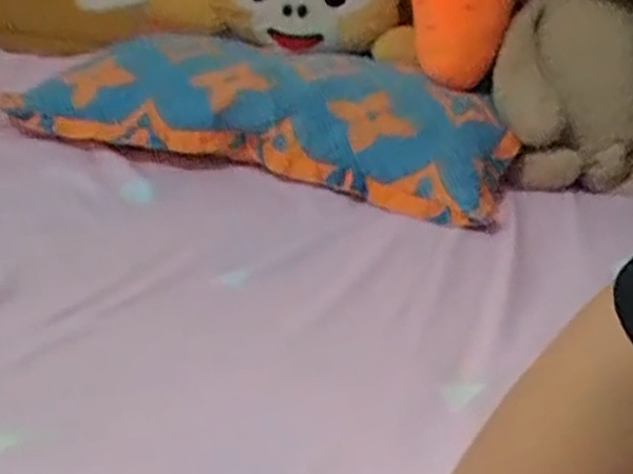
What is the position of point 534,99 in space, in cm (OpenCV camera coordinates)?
(31.5, -19.9, 117.9)

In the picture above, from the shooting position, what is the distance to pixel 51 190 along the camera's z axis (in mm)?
1065

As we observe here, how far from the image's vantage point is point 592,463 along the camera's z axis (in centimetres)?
33.9

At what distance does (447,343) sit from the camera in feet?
2.714

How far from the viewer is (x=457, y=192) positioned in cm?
106.1

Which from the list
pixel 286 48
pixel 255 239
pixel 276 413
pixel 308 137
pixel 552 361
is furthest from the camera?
pixel 286 48

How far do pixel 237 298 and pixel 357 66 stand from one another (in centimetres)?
49.6

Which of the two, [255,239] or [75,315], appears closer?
[75,315]

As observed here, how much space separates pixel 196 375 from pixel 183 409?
0.191 feet

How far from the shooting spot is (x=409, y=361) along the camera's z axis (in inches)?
31.24

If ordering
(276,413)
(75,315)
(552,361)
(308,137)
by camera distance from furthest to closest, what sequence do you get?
(308,137)
(75,315)
(276,413)
(552,361)

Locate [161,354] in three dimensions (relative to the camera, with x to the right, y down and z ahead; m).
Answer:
(-0.145, 0.111, 0.775)

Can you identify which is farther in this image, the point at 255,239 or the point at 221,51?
the point at 221,51

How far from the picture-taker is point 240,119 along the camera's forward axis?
117.5 cm

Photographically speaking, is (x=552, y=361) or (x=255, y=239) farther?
(x=255, y=239)

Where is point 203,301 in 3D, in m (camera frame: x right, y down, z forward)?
(-0.118, 0.067, 0.854)

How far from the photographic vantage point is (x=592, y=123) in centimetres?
117.3

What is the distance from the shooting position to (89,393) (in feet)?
2.384

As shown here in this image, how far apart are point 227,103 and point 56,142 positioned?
240mm

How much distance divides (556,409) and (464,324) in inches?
20.79

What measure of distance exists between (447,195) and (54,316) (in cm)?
49.6

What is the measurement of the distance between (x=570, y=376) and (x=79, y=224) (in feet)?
2.706

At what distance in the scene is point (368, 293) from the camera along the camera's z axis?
891 millimetres
